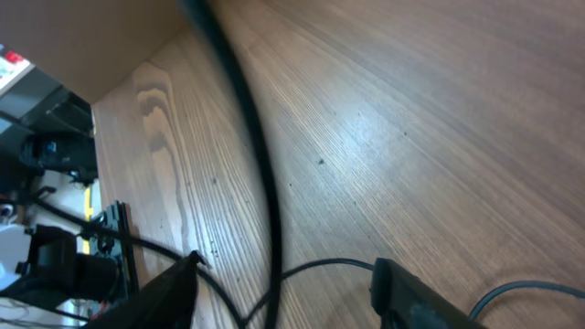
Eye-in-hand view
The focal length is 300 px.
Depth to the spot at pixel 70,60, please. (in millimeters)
It's about 702 millimeters away.

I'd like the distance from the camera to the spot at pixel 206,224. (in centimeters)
Close to 46 centimeters.

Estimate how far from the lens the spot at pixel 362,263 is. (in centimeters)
The depth is 34 centimeters.

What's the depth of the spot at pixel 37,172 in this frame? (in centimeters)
The camera is 209 centimeters from the spot at pixel 37,172.

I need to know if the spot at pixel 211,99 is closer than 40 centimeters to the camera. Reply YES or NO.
NO.

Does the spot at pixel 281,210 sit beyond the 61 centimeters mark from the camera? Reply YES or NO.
NO.

